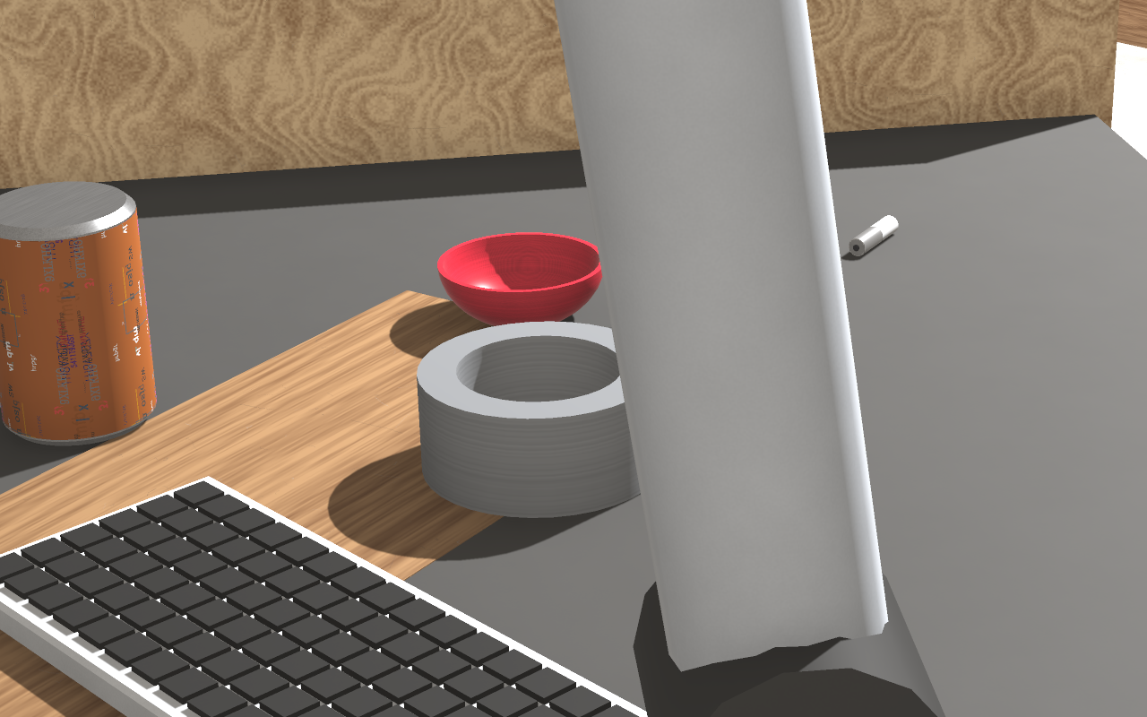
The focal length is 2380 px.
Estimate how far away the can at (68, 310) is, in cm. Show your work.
Physical span ≈ 12.6 cm
Edges: (55, 182), (82, 444)
Span in the image = √((82 − 55)² + (444 − 182)²) = 263 px
Depth = focal length × physical span / span in the image = 2380 × 12.6 / 263 = 114.0 cm
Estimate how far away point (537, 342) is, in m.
1.11
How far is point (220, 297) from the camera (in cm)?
130.5
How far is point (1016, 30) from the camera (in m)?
1.54
